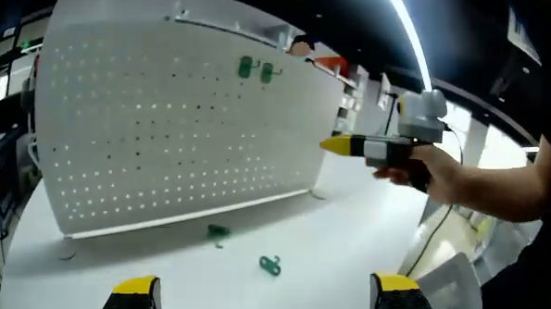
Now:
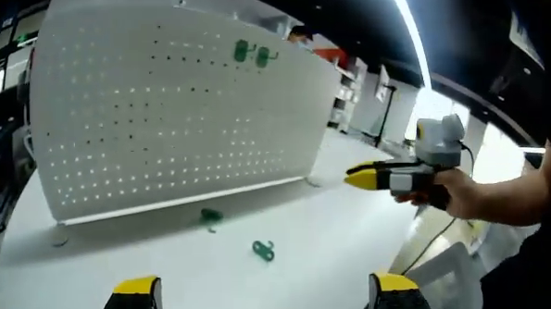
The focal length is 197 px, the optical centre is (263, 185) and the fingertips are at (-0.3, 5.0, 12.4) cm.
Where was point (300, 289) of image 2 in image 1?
[306, 302]
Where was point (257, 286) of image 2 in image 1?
[264, 300]
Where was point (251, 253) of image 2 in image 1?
[258, 268]
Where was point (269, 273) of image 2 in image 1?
[275, 287]
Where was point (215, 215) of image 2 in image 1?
[222, 230]
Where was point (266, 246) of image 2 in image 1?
[272, 260]
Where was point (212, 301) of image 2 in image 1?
out of view
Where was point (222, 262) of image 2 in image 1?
[230, 277]
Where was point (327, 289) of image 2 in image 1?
[332, 301]
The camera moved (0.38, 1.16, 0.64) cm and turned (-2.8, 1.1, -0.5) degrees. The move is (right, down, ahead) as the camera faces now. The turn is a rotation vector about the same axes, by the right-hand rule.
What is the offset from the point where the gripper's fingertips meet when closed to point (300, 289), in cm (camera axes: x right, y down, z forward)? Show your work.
In image 1: (306, 302)
Lens distortion: too large to triangulate
Depth by eye ≈ 27.2 cm
Right of the camera ≈ 5.8 cm
Down from the camera ≈ 16.1 cm
Offset = (right, down, depth) − fingertips = (5.8, 16.1, 27.2) − (-0.3, 5.0, 12.4) = (6.1, 11.1, 14.8) cm
Would the fingertips close on that exact spot? no
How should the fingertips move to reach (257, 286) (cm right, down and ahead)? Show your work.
In image 1: (264, 300)
Lens distortion: too large to triangulate
Depth by eye ≈ 26.4 cm
Right of the camera ≈ -0.8 cm
Down from the camera ≈ 14.9 cm
Offset = (right, down, depth) − fingertips = (-0.8, 14.9, 26.4) − (-0.3, 5.0, 12.4) = (-0.5, 9.9, 14.0) cm
Would the fingertips close on that exact spot? no
